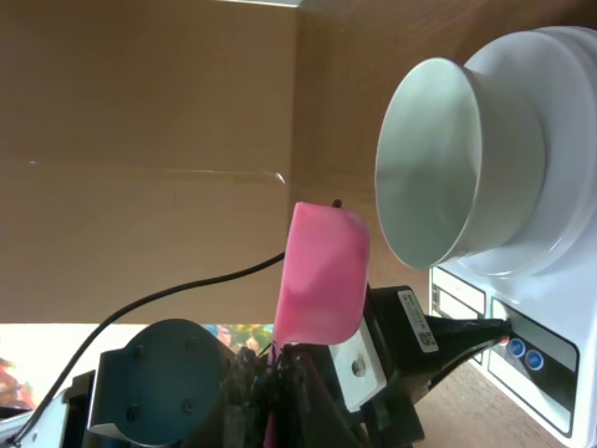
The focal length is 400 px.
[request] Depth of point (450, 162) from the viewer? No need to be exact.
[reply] About 28cm
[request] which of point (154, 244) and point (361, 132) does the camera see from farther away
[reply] Point (154, 244)
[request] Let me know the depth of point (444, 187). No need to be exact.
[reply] About 29cm
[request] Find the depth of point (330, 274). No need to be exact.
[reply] About 10cm
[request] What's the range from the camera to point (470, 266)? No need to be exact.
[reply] About 28cm
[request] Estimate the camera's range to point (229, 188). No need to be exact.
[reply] About 103cm
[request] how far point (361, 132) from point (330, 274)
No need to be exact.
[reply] About 49cm
